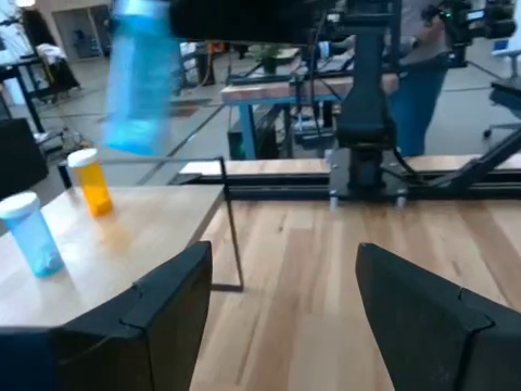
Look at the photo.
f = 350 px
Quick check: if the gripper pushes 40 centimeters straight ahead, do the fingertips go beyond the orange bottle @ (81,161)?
Yes

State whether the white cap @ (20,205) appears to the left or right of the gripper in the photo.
Left

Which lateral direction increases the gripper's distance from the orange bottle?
Right

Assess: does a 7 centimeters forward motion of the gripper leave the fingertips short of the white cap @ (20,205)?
Yes

